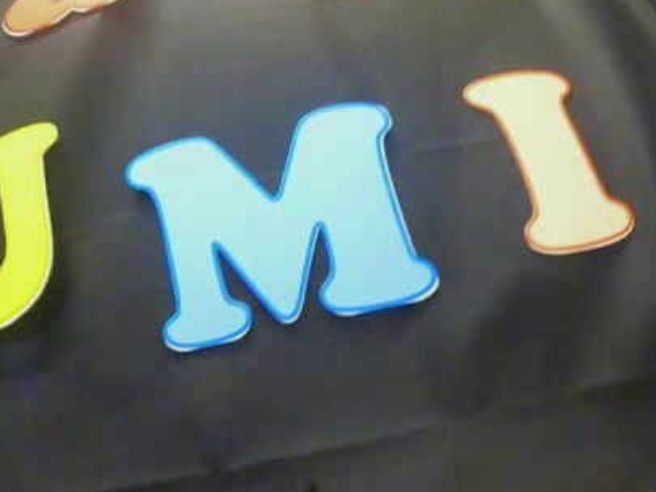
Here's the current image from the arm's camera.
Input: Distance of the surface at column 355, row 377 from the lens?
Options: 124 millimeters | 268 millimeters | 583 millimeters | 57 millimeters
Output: 583 millimeters
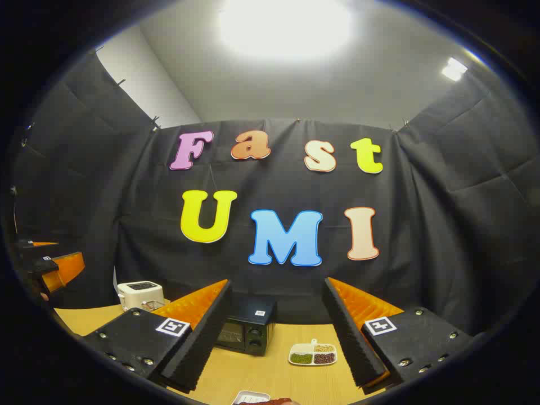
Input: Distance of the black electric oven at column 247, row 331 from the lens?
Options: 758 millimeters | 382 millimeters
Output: 382 millimeters
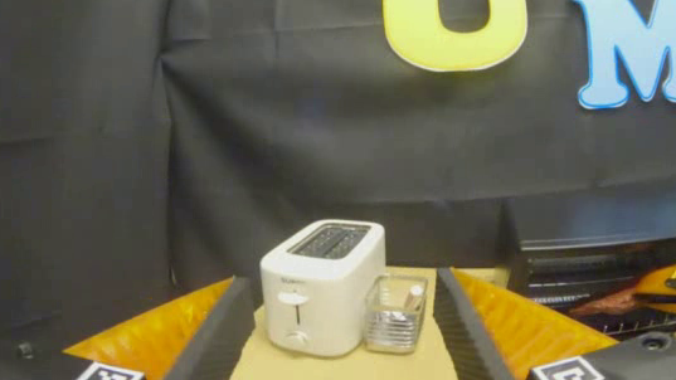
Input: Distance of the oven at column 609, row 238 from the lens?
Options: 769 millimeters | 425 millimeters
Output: 425 millimeters
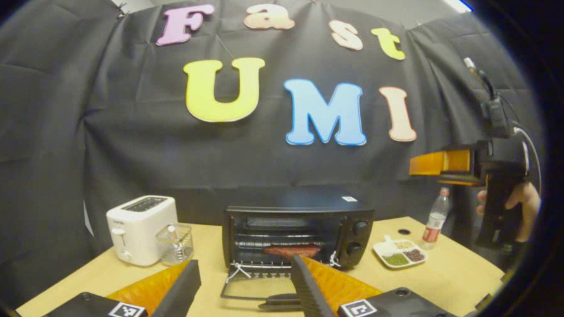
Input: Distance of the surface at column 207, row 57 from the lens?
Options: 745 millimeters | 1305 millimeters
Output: 745 millimeters
